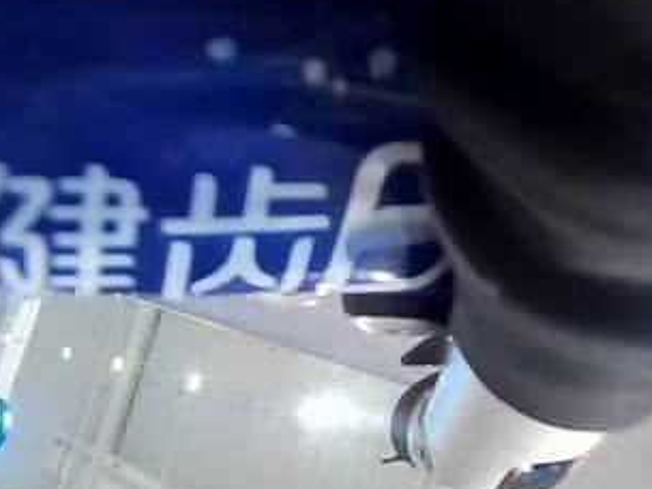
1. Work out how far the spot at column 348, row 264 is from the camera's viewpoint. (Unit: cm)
The depth is 11.0 cm.
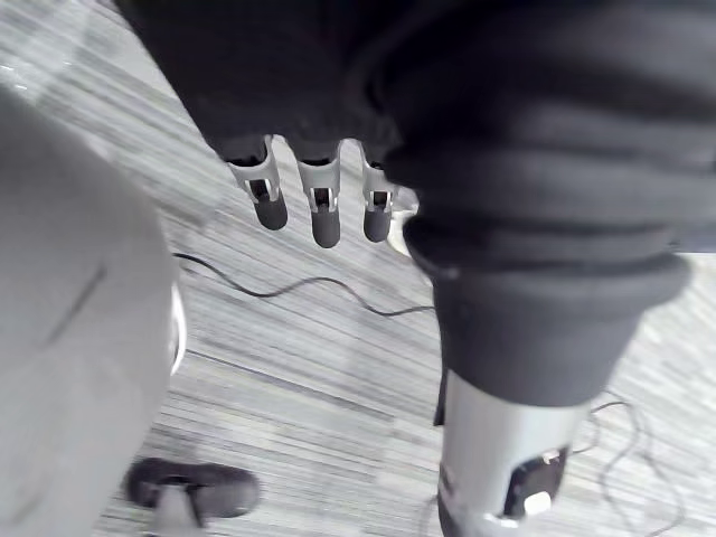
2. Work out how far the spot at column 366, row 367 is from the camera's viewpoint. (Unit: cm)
The depth is 67.4 cm.
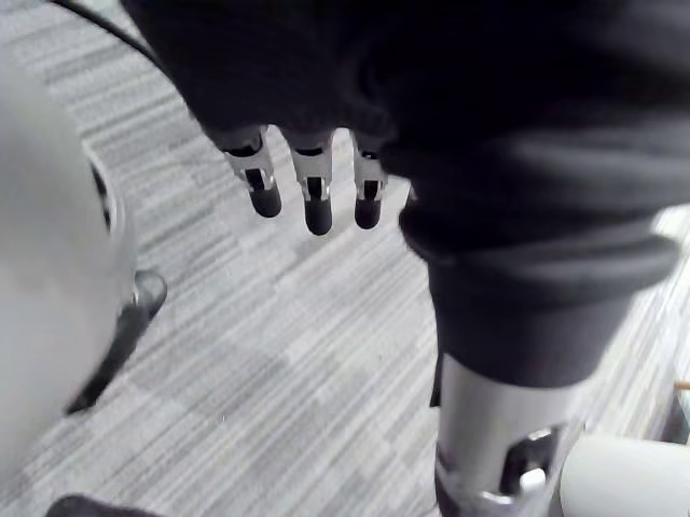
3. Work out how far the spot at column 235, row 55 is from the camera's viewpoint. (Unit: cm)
The depth is 8.6 cm.
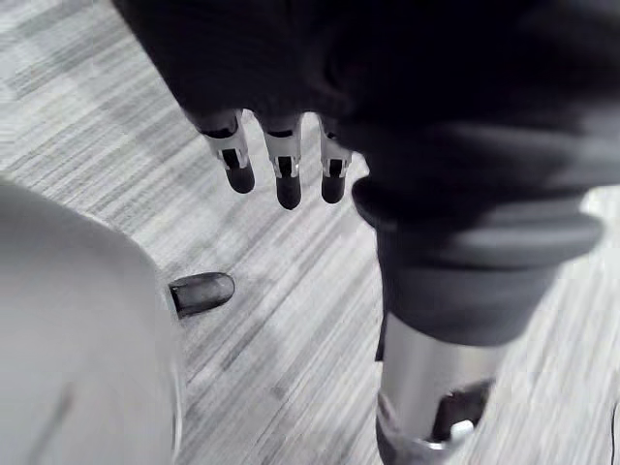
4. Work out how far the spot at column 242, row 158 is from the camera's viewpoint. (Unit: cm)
The depth is 17.3 cm.
